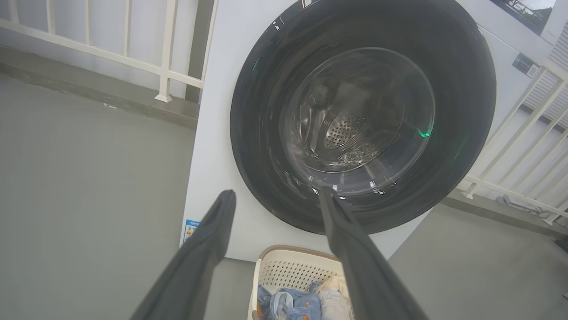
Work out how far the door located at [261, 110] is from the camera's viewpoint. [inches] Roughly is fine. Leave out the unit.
15

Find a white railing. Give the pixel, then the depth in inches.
[146, 66], 46 in

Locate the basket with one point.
[288, 269]

